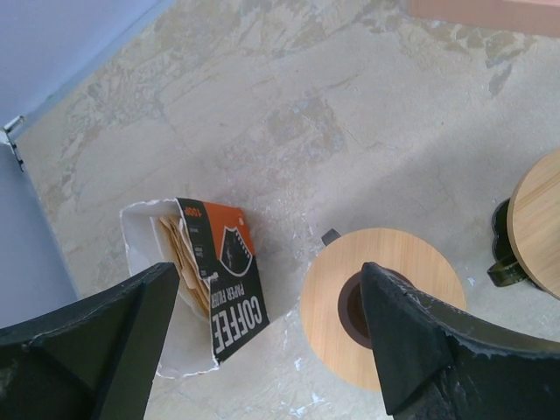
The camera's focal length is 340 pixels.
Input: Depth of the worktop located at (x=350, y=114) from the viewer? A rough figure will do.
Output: approximately 0.37 m
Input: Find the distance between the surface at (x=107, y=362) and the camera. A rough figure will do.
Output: approximately 0.09 m
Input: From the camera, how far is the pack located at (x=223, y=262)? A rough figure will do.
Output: approximately 0.30 m
